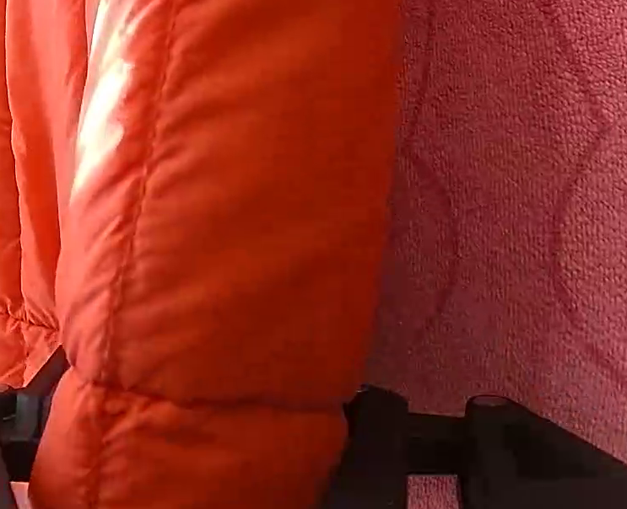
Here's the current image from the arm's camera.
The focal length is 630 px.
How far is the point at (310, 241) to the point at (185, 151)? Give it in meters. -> about 0.018 m
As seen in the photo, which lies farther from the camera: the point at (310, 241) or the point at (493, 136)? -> the point at (493, 136)
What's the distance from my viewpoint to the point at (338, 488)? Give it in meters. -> about 0.074 m
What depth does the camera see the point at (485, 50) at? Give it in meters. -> about 0.113 m
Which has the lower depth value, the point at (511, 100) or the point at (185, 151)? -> the point at (185, 151)
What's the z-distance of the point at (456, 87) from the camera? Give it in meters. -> about 0.119 m
